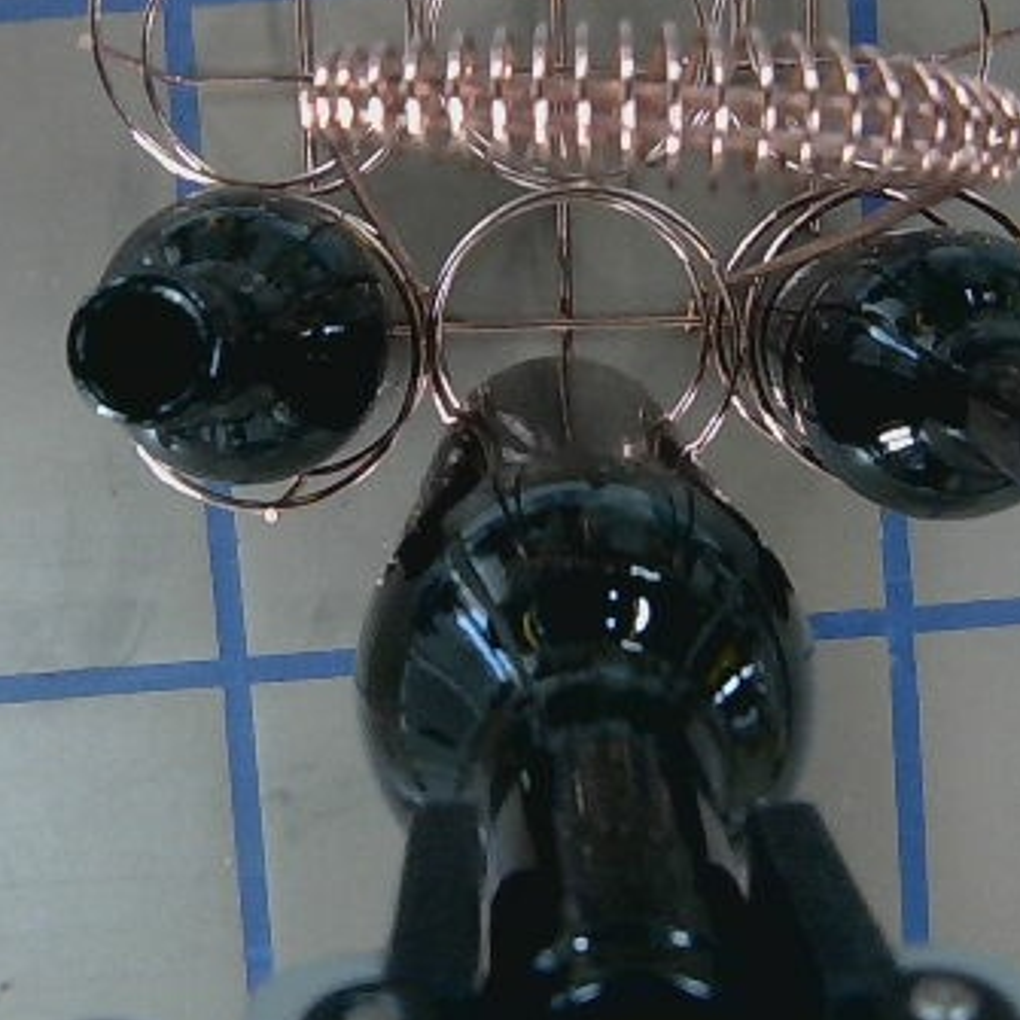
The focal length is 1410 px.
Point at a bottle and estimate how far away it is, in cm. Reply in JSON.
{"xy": [933, 360], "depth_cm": 31.5}
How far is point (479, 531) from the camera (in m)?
0.216
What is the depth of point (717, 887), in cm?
13.8
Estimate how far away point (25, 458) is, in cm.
49.5
